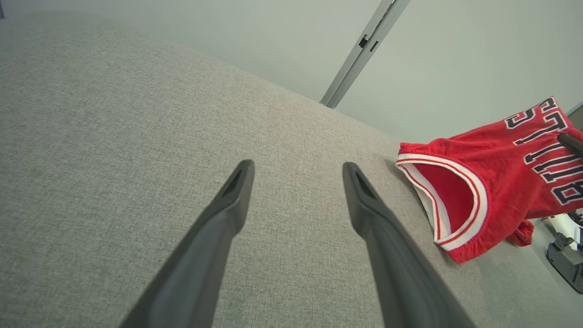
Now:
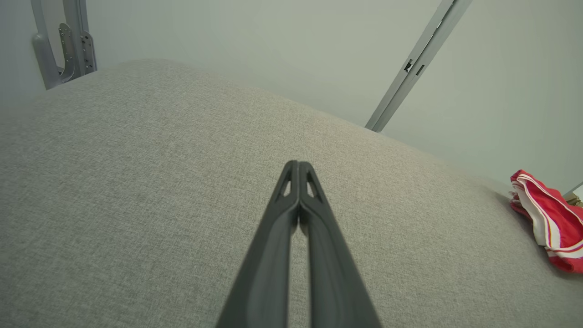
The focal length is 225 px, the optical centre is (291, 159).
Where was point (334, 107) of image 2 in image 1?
[290, 80]
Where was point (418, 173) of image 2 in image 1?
[362, 147]
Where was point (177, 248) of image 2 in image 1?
[81, 228]
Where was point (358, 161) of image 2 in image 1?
[303, 134]
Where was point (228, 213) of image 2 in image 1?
[147, 189]
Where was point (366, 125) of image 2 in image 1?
[321, 101]
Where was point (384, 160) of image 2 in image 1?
[330, 133]
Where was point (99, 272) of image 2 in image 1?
out of view
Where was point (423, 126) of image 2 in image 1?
[374, 103]
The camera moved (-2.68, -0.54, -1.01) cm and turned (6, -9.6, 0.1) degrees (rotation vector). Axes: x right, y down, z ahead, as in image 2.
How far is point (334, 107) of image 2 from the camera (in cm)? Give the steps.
Same point in image 1: (290, 80)
Lens distortion: small
Corrected for the turn = (290, 80) rotated by (-6, 9.6, -0.1) degrees = (327, 105)
Parallax in x = 327 - 334 = -7 px, too small to triangulate
Depth by eye ≈ 73.2 cm
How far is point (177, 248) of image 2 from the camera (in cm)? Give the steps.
Same point in image 1: (81, 228)
Lens distortion: too large to triangulate
Depth by eye ≈ 16.4 cm
